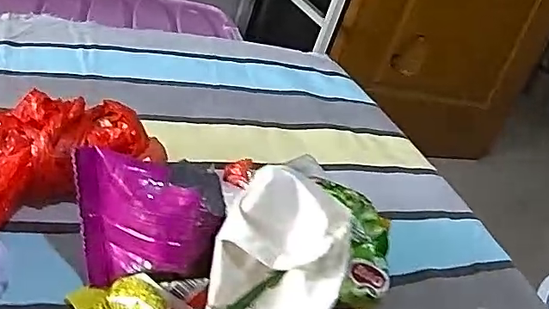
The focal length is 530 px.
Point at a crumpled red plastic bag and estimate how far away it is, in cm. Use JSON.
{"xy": [20, 147], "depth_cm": 23.2}
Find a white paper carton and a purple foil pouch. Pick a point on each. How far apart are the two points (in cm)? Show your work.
White paper carton: pixel (270, 275), depth: about 18.5 cm
Purple foil pouch: pixel (144, 220), depth: about 20.3 cm
Gap in the image plane: about 5.0 cm
Depth gap = 20.3 - 18.5 = 1.8 cm
Distance = sqrt(gap in the image plane^2 + depth gap^2) = sqrt(5.0^2 + 1.8^2) = 5.3 cm
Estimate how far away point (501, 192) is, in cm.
157.0
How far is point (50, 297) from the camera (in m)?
0.216
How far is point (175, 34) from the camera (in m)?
0.470
